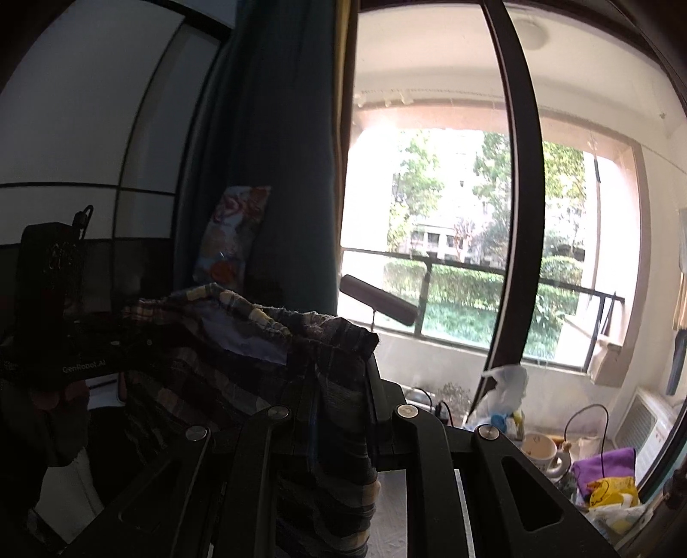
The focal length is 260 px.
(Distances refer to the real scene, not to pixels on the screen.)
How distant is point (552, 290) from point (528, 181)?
1.57 metres

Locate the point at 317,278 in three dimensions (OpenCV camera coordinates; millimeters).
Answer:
(-50, -30, 516)

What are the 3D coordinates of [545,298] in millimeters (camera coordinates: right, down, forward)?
(1473, 36, 1496)

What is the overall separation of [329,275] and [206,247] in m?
0.36

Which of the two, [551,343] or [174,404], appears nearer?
[174,404]

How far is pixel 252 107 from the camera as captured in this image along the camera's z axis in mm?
598

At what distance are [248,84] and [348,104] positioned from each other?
1.351ft

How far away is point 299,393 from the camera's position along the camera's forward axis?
91mm

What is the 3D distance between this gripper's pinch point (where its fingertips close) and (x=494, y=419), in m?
0.40

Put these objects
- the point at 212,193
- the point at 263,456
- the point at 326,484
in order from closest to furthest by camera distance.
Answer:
the point at 263,456 < the point at 326,484 < the point at 212,193

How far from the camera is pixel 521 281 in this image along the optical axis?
44.7cm

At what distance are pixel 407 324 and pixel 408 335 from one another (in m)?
1.57

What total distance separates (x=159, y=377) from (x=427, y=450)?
0.17m

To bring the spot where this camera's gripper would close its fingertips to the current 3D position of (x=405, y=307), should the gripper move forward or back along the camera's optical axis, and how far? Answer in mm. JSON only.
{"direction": "forward", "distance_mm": 319}

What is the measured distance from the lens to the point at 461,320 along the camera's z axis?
180.0 centimetres

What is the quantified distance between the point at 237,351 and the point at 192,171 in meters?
0.67

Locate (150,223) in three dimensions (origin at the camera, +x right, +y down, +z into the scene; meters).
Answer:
(-0.505, -0.184, 0.537)

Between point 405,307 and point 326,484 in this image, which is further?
point 405,307

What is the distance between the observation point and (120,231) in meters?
0.46

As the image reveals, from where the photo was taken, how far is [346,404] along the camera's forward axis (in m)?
0.09

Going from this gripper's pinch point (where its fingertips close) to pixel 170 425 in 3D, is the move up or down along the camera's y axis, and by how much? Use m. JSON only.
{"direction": "down", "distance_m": 0.047}

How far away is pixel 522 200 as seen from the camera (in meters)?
0.42

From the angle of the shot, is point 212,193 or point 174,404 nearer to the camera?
point 174,404

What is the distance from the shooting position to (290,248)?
550 mm

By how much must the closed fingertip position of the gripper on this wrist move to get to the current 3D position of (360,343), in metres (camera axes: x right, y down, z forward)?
(0.006, -0.017, -0.025)

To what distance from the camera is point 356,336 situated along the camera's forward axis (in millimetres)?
106

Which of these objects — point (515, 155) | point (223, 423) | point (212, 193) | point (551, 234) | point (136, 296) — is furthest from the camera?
point (551, 234)
